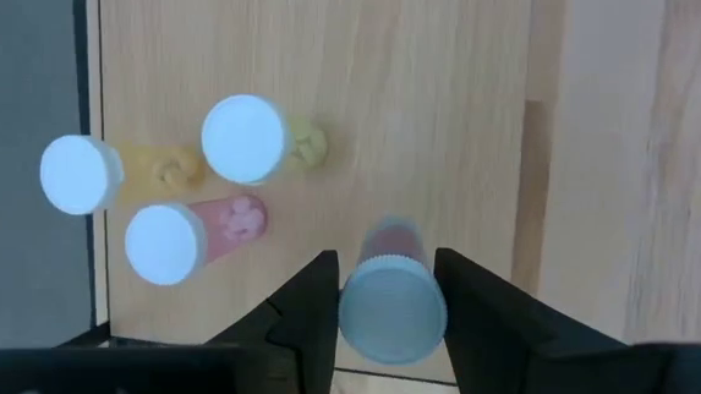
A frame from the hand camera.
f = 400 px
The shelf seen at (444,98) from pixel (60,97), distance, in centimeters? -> 139.0 centimeters
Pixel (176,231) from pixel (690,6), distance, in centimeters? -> 24.3 centimeters
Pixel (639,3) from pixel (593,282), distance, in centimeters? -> 13.8 centimeters
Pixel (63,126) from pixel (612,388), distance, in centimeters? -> 147.9 centimeters
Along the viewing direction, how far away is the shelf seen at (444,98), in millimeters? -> 165 millimeters
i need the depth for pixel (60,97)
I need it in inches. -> 46.5 inches
